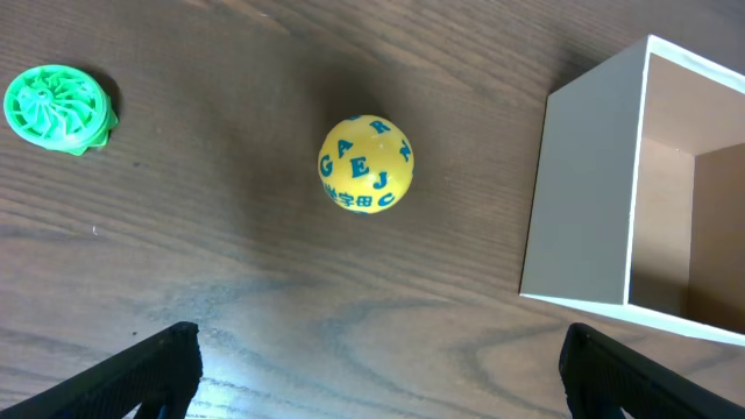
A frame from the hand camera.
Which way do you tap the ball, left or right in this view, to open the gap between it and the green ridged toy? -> Right.
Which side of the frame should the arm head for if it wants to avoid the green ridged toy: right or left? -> Right.
